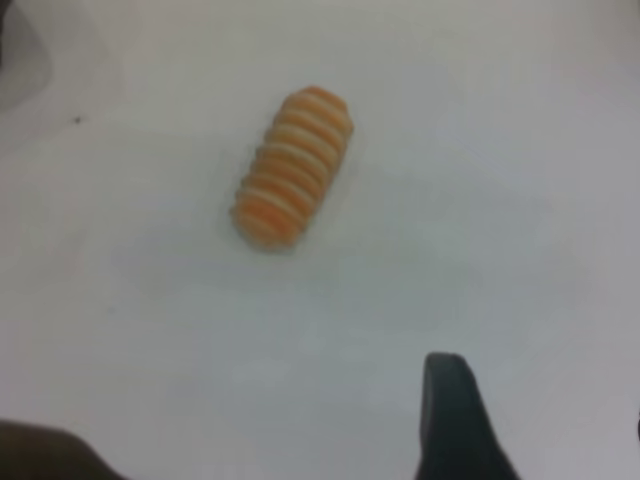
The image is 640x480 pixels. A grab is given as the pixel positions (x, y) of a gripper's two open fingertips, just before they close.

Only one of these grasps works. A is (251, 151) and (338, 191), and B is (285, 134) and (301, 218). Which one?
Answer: A

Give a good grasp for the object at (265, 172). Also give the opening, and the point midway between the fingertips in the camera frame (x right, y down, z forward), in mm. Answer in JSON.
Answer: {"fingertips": [[247, 152], [343, 189]], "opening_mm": 85, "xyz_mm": [-16, -60, 495]}

